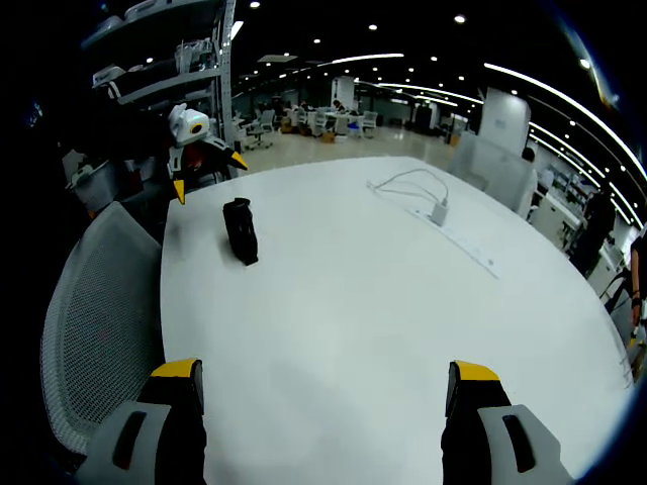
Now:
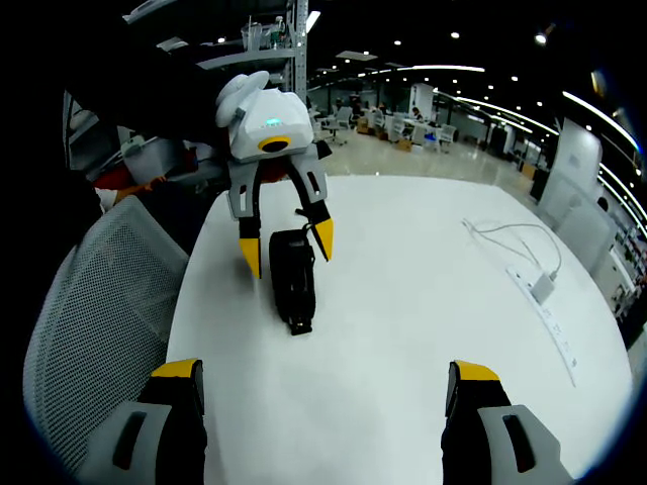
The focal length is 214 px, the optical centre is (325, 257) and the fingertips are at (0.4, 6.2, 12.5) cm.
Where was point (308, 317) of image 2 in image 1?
[256, 255]
